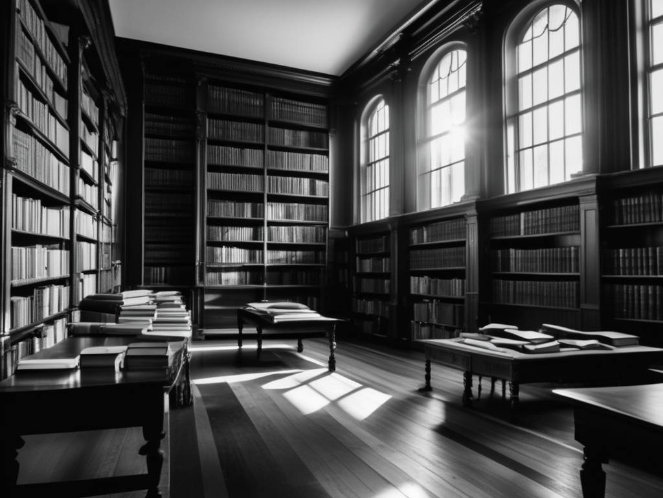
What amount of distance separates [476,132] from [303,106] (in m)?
3.49

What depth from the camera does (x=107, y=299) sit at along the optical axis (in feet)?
11.7

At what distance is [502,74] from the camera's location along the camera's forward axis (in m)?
5.30

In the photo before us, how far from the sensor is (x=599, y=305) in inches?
156

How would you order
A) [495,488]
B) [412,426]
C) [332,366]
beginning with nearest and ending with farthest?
[495,488] < [412,426] < [332,366]

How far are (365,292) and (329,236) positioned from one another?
45.3 inches

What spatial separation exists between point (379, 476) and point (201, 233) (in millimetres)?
5574

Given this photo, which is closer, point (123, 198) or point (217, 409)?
point (217, 409)

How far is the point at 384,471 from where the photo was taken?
238cm

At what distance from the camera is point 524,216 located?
4.81 meters

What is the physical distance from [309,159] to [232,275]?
224 centimetres

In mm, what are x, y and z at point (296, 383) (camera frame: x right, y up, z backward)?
(-300, -1163, -4312)

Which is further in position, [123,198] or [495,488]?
[123,198]

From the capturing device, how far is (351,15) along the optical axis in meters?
6.36

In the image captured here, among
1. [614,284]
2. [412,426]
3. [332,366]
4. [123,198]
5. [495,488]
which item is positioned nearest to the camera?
[495,488]

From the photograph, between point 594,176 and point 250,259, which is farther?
point 250,259

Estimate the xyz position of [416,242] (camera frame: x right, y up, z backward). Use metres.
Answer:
(1.10, 0.08, -6.46)

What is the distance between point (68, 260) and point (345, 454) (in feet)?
9.23

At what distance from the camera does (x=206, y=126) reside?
7.44m

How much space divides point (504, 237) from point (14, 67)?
14.0 ft

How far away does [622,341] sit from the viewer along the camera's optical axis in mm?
3348

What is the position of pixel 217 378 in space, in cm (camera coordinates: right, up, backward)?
(-103, -117, -451)

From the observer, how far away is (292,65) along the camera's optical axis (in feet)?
25.9
